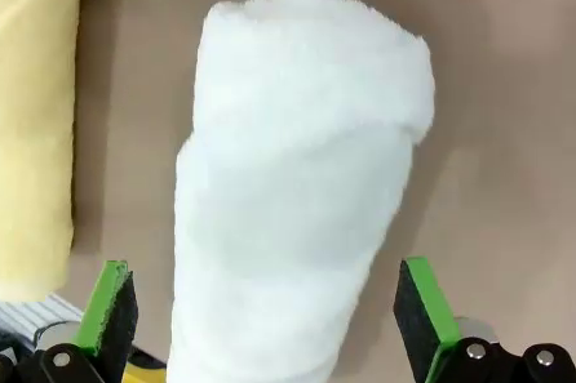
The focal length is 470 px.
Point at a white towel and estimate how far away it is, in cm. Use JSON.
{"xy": [292, 212], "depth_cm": 13.4}
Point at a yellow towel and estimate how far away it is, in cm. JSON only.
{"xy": [5, 114], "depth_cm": 20.1}
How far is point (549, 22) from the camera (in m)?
0.158
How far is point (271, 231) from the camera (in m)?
0.138
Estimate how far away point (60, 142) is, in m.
0.236
